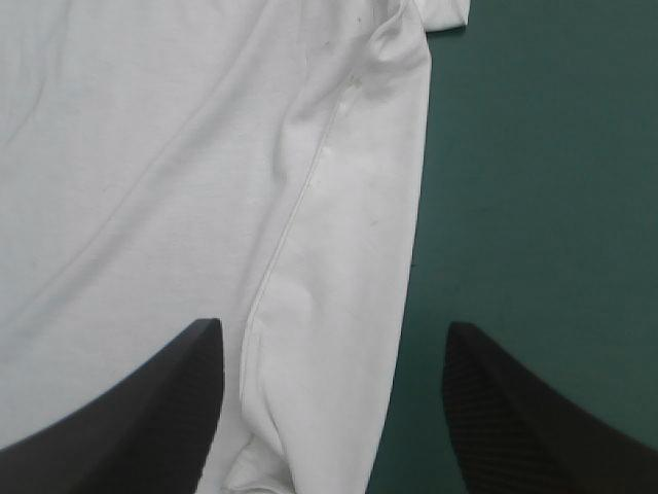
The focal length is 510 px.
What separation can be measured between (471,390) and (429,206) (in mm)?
233

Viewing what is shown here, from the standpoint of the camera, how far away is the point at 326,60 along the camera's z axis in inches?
13.84

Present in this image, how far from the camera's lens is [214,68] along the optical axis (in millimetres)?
358

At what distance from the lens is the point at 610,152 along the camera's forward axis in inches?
12.61

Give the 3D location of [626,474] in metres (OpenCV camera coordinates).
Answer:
(0.037, 0.031, 0.063)

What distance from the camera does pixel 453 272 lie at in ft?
1.041

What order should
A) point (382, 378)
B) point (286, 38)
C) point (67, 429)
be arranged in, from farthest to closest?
point (286, 38), point (382, 378), point (67, 429)

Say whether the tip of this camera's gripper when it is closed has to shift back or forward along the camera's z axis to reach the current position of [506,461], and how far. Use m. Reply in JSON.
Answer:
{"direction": "back", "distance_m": 0.037}

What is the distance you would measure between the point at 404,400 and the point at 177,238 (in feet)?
0.578

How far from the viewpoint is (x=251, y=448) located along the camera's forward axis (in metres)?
0.306

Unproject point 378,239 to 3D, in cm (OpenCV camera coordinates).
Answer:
(3.3, 1.0, 32.6)

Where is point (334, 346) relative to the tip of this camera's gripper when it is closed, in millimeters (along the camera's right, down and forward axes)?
(3, 40, 178)

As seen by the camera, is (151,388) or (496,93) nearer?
(151,388)

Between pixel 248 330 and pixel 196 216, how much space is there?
83 millimetres

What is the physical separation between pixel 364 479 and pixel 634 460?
0.852ft

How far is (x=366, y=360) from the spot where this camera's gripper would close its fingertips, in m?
0.187

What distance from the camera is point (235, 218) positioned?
1.088 ft

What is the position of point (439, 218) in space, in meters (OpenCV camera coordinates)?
(0.072, -0.003, 0.325)

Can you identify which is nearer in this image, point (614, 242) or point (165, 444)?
point (165, 444)

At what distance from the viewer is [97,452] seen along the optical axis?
67mm

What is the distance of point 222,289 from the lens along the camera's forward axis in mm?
323

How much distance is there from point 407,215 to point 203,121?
0.153 metres

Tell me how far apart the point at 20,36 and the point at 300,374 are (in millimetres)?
321

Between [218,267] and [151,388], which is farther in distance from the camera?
[218,267]

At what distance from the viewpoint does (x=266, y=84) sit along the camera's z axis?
1.144 feet

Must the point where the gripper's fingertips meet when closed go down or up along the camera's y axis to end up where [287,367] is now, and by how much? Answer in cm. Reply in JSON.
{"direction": "down", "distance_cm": 5.5}

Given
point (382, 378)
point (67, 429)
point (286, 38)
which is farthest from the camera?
point (286, 38)
